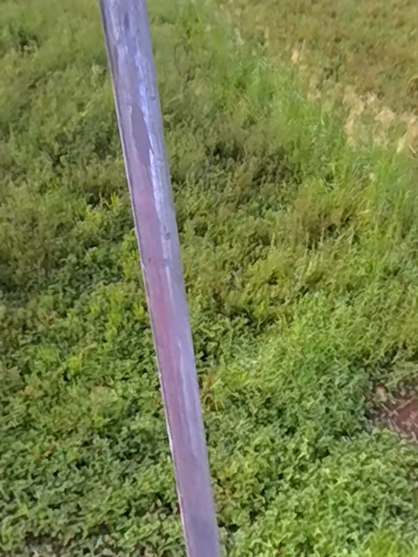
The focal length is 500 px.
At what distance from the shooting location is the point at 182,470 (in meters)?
0.649

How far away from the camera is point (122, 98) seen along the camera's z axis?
0.496m

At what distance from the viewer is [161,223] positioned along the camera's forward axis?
0.538 m

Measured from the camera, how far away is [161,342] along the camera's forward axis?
599 millimetres

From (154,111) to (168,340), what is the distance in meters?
0.263

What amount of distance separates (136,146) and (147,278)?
150 millimetres

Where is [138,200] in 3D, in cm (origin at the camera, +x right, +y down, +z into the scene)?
(-7.7, -8.4, 53.8)

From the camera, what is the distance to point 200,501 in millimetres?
677

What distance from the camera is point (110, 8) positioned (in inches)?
18.57

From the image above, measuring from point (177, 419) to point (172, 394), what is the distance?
3.3 cm

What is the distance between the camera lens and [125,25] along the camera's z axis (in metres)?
0.481

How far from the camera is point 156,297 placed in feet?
1.898

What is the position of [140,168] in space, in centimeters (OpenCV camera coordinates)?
(-7.3, -11.9, 52.9)

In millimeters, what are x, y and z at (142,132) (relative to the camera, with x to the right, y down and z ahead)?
(-70, -154, 517)

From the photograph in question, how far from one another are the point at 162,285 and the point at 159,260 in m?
0.032

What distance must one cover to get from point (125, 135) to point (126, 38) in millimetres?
96

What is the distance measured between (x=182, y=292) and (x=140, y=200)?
120mm

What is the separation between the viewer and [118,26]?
0.481m
